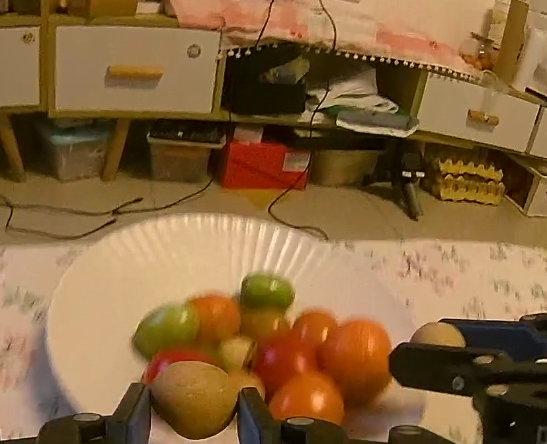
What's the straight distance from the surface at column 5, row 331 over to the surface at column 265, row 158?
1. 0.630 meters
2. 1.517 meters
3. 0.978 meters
3
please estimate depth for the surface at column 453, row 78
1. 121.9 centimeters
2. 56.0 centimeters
1
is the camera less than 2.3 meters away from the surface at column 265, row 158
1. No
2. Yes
2
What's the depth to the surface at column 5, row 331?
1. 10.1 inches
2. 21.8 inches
1
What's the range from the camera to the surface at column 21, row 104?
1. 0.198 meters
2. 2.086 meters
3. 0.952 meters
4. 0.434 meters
3
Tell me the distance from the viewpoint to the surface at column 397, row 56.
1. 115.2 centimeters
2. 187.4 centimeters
1
